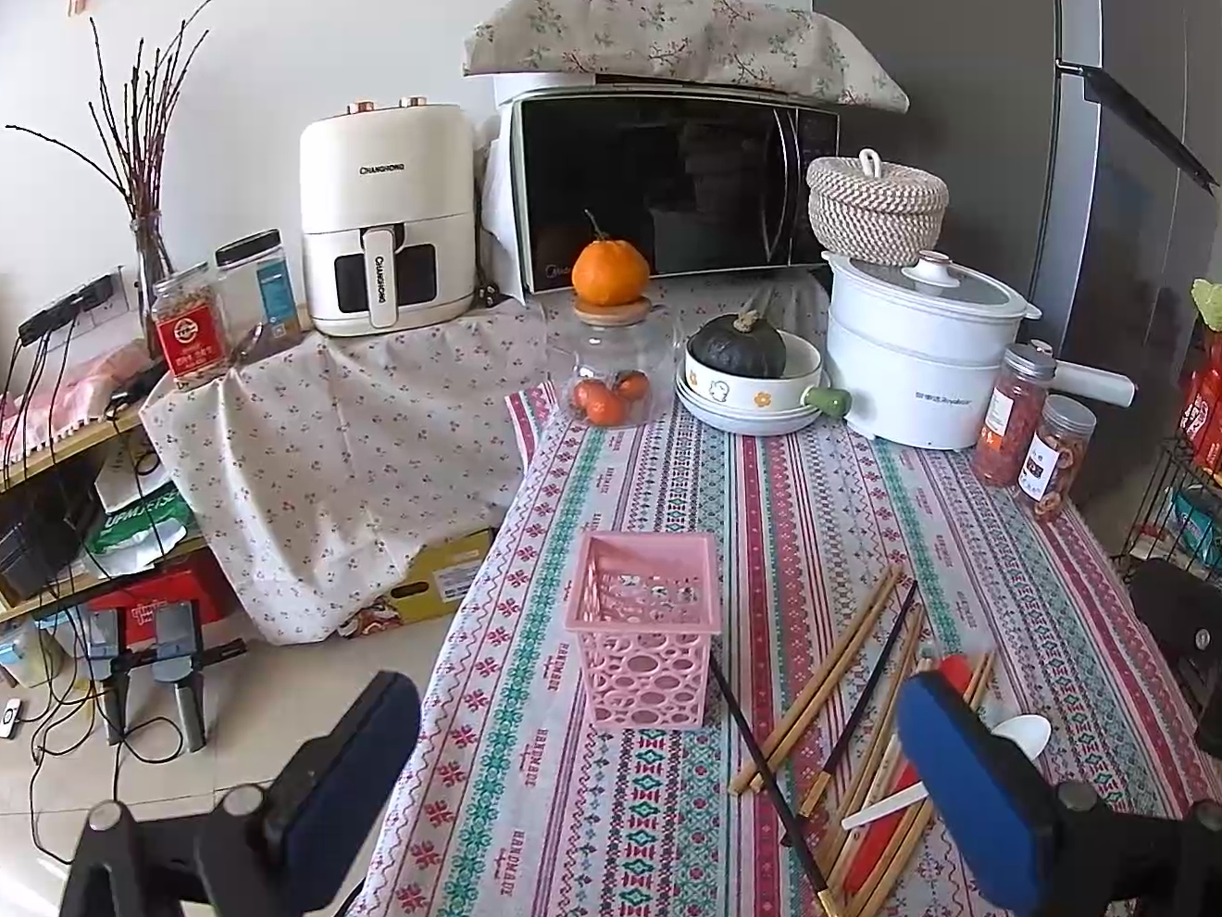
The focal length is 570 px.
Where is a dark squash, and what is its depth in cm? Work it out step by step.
Location: (736, 344)
Endpoints: (693, 337), (785, 348)
Span in the image = sqrt((785 - 693)^2 + (348 - 337)^2) = 93 px
Actual span: about 9.8 cm
Depth = focal length * actual span / span in the image = 570 * 9.8 / 93 = 60.1 cm
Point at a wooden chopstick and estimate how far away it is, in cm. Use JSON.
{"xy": [829, 904], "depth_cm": 22.6}
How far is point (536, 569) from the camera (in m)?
0.436
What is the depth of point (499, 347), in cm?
68.9
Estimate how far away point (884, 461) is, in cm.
56.1
